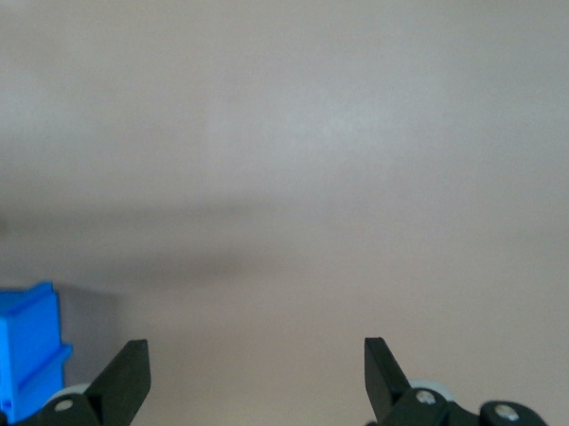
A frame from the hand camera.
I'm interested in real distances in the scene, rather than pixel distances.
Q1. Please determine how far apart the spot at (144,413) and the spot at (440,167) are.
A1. Approx. 27.2 in.

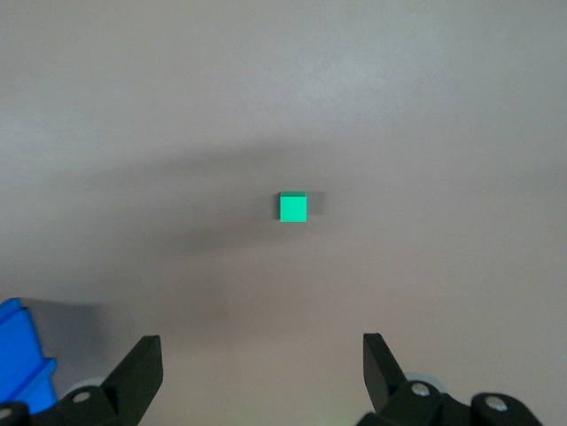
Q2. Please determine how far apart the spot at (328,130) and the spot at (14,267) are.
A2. Approx. 20.7 in.

